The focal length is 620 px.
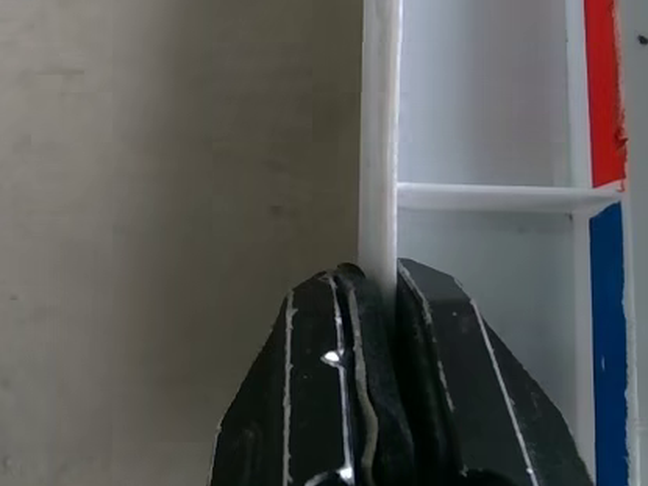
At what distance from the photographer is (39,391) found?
10.7 centimetres

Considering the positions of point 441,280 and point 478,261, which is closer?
point 441,280

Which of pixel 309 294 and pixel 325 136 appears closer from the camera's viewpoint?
pixel 309 294

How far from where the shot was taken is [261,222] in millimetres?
114

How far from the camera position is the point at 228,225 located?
0.371 ft

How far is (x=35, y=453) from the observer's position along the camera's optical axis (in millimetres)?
105

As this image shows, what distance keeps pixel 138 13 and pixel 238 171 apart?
0.127 feet

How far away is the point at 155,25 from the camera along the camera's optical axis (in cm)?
11.9

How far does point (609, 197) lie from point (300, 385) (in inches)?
2.99

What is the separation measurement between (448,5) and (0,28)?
0.090 metres

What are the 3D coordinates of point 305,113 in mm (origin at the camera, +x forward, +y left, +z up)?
(117, 4, 25)

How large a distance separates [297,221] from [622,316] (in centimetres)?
6.1

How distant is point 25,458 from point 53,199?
0.046 metres

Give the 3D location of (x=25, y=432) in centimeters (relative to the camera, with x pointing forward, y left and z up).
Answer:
(10.6, 5.2, -3.3)

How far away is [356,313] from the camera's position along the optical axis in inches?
3.01

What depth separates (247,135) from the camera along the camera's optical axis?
0.116m

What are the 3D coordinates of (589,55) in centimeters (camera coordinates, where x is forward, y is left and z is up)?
(12.0, -5.2, 3.7)

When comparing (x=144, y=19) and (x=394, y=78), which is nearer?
(x=394, y=78)

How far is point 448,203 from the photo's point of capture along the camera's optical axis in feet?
0.371

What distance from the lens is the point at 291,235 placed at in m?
0.113

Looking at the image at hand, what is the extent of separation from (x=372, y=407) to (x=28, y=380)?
7.1 centimetres
